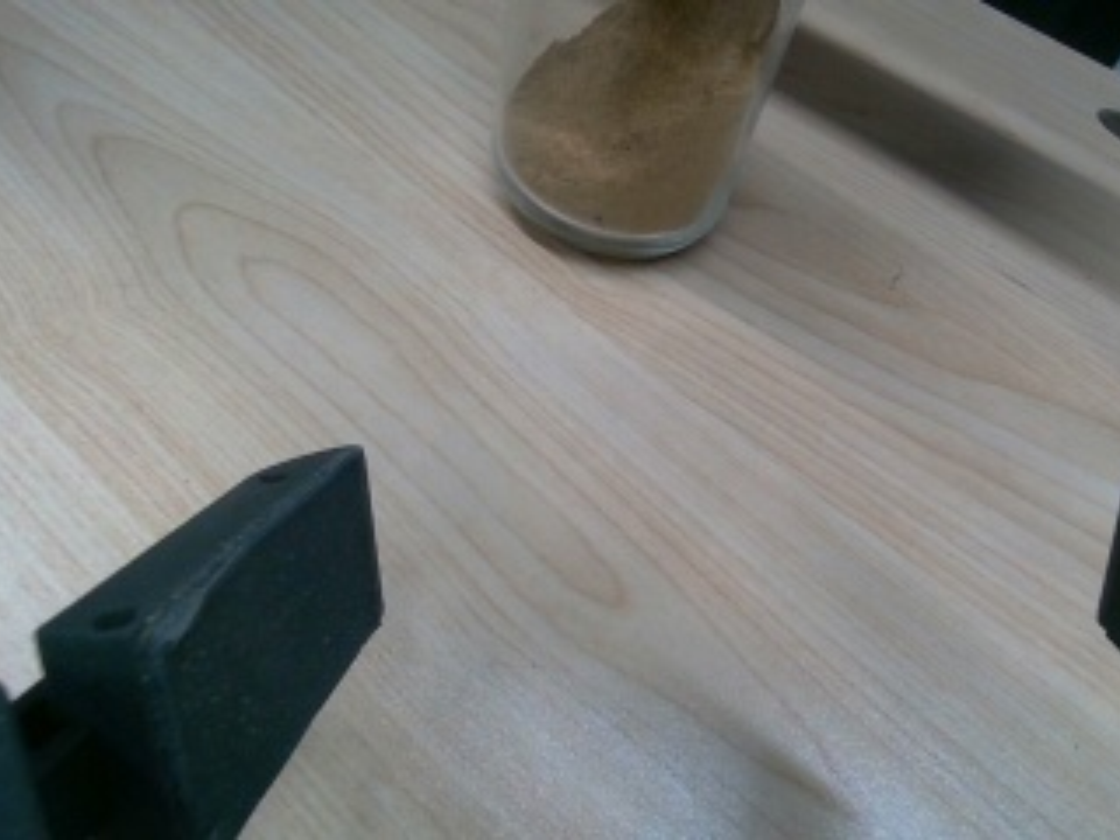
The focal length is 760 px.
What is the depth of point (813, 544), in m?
0.099
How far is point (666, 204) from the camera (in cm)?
11.8
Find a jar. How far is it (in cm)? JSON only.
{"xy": [638, 78], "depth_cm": 10.5}
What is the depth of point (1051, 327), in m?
0.151
